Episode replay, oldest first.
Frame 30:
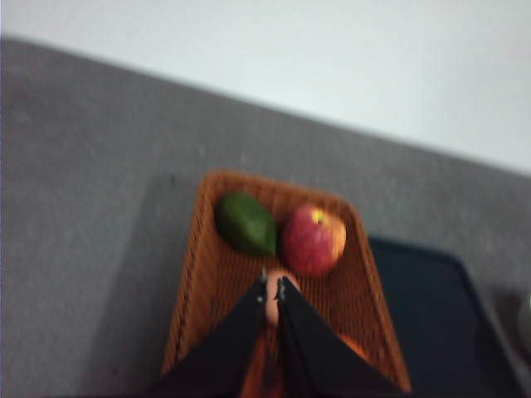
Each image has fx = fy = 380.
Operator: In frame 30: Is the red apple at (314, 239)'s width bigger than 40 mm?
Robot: yep
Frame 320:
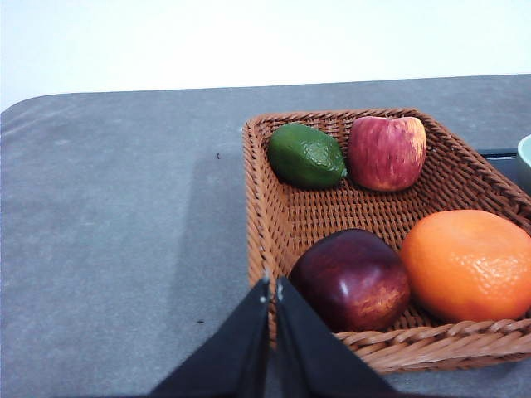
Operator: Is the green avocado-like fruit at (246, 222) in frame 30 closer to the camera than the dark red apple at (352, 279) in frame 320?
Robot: nope
